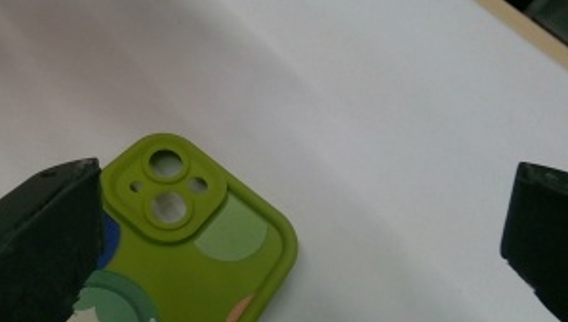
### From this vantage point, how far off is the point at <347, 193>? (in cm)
18.7 cm or so.

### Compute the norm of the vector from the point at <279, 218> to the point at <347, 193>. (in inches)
Straight line: 1.7 in.

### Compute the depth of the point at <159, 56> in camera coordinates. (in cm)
19.7 cm or so.

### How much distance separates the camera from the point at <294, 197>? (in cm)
Approximately 17.7 cm.

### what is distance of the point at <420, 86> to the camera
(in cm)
Estimated at 24.5 cm.

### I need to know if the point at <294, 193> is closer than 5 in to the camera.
no

